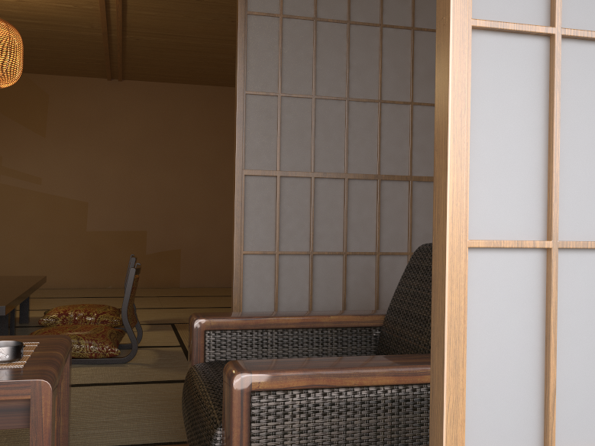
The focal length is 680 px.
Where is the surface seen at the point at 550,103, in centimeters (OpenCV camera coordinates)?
(34, -16, 91)

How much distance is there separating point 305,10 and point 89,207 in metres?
5.42

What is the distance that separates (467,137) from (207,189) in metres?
7.62

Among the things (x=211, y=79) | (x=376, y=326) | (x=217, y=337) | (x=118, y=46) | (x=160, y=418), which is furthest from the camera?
(x=211, y=79)

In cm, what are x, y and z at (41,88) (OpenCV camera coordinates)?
(-298, -157, 788)

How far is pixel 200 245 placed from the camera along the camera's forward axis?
8.36m

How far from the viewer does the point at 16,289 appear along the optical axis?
4.39 metres

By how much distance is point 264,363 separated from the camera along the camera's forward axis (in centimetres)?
138

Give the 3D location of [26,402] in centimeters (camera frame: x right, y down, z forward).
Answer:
(-54, 36, 134)

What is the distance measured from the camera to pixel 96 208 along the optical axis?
804 centimetres

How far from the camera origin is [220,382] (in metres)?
1.71

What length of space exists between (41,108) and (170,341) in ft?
14.7

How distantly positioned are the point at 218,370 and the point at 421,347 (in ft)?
1.82

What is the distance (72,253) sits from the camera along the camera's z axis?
26.2ft

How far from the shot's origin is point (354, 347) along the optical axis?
2.15m

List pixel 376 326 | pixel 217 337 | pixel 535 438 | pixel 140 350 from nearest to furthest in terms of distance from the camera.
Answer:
pixel 217 337 → pixel 376 326 → pixel 535 438 → pixel 140 350

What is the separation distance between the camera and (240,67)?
2472mm

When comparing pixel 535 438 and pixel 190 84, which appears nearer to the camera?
pixel 535 438

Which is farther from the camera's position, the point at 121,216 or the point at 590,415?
the point at 121,216

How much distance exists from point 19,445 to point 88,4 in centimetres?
387

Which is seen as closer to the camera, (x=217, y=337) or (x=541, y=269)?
(x=217, y=337)

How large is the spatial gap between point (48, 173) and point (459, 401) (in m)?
7.74

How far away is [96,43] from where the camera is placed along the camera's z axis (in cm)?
647
